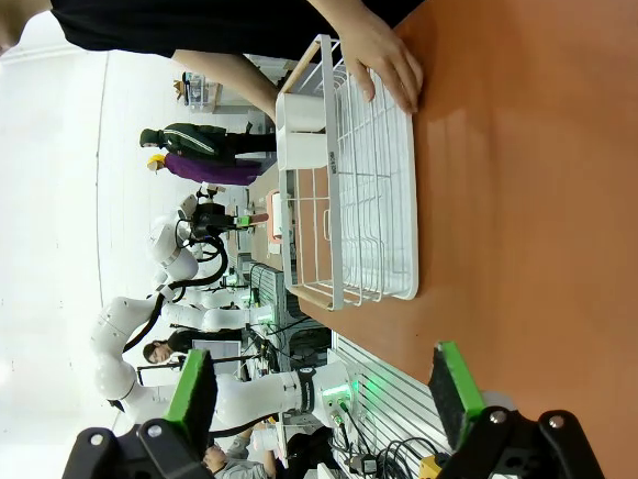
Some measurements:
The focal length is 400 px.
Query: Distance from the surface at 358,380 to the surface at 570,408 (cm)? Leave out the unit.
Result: 76.2
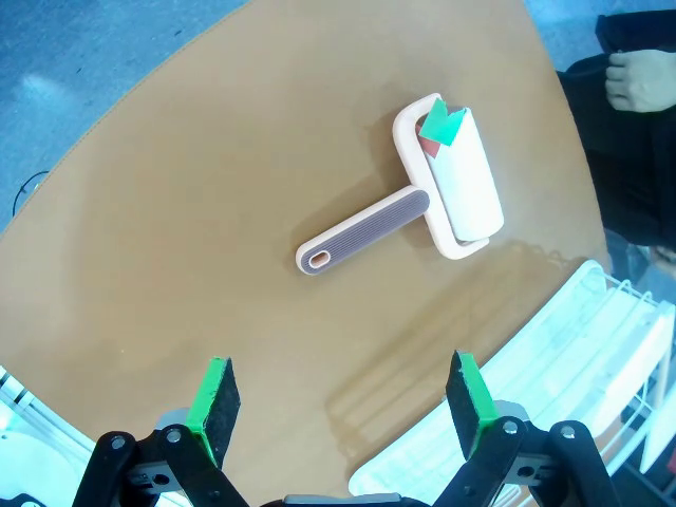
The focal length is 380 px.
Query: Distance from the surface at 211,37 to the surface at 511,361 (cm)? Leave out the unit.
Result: 45.8
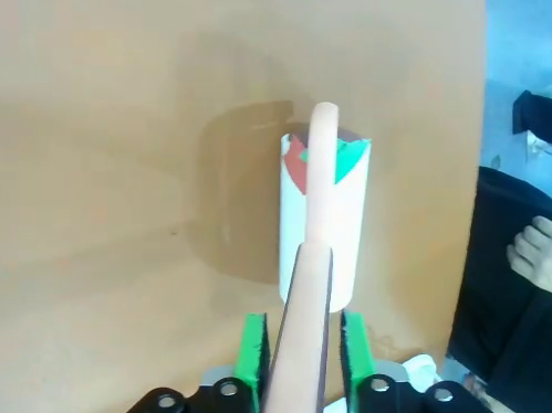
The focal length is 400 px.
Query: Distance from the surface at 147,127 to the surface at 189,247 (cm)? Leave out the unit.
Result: 7.5
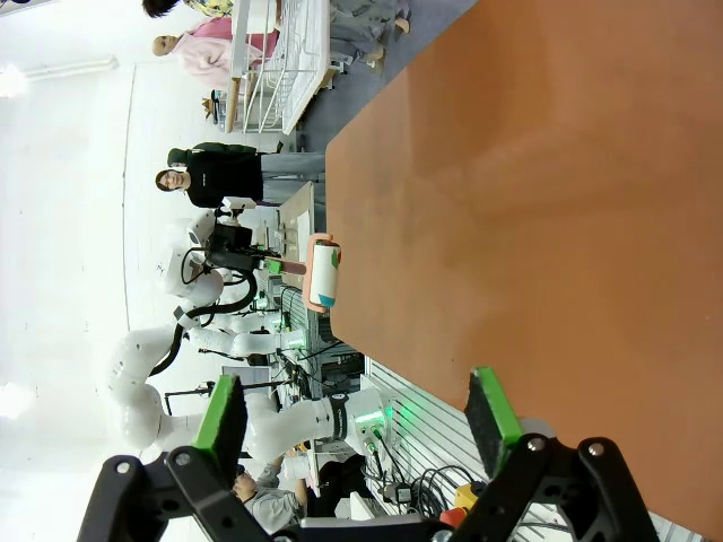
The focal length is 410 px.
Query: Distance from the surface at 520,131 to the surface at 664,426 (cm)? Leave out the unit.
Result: 36.6
